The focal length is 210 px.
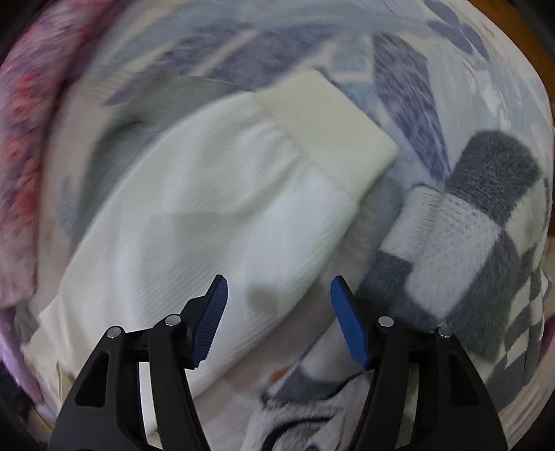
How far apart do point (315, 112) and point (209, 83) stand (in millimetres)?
97

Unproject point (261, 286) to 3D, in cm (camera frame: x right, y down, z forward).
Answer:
(-1.0, 3.9, 13.6)

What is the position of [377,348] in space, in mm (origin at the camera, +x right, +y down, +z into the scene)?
(37, 44, 62)

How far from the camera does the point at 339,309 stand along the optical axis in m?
0.097

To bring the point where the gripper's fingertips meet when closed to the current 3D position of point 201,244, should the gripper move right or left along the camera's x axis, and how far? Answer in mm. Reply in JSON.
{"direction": "left", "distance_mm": 53}

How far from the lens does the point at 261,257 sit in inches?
5.45

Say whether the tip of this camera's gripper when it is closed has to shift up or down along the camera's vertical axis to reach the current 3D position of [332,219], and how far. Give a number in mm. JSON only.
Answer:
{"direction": "up", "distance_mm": 41}

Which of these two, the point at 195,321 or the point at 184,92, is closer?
the point at 195,321

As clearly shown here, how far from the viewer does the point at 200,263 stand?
139 mm

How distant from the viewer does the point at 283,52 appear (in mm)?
152

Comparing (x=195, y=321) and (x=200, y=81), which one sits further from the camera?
(x=200, y=81)

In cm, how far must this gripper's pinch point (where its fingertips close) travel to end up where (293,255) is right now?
2.1

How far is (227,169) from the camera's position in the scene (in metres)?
0.144

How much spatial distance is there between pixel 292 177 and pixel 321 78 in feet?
0.331

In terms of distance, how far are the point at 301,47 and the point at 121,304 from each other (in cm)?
28.7

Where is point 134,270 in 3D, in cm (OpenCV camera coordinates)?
(-11.3, 3.6, 14.1)

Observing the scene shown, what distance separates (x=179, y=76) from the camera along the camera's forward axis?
5.89 inches

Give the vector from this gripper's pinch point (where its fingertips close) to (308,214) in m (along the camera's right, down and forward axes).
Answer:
(0.020, -0.044, 0.011)

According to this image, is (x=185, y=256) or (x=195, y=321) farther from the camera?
(x=185, y=256)

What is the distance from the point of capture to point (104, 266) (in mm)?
145

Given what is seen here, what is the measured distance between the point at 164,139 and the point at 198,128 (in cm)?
3.0

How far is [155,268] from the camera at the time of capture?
0.140 meters

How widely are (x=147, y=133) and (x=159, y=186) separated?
6.1 cm

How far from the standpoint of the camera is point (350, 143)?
0.147 metres

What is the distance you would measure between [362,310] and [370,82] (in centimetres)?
19.3
